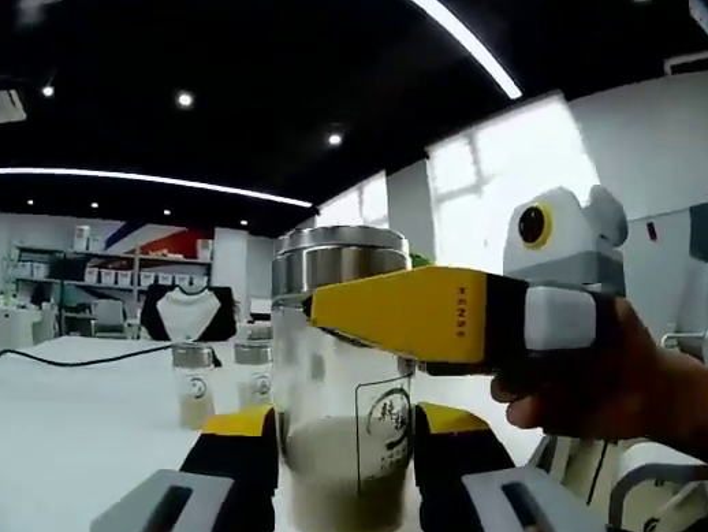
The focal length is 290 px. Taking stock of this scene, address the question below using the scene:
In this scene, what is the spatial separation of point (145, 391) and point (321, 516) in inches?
15.23

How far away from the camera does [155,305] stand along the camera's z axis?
3.525 feet

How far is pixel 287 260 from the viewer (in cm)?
9.4

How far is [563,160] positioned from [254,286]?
5.227 metres

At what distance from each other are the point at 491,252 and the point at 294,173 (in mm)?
2997

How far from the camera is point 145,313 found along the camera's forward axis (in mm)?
1034

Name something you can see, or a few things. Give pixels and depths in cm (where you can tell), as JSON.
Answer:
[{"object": "seasoning bottle", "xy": [342, 391], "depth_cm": 8.0}, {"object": "white desk", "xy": [53, 427]}]

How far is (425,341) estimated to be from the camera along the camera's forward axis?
65 mm

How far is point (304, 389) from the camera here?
0.083 meters

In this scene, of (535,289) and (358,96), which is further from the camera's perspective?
(358,96)

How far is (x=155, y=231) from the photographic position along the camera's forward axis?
4.448 meters

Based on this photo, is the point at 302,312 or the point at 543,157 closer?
the point at 302,312

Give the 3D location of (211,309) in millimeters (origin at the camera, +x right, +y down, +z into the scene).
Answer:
(-640, 190, 1165)

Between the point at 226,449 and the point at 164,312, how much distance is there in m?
1.304

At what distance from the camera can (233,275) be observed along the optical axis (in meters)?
5.012

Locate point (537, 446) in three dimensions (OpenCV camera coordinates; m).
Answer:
(0.156, 0.148, 0.168)

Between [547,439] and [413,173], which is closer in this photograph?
[547,439]

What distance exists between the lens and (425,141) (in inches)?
118.04
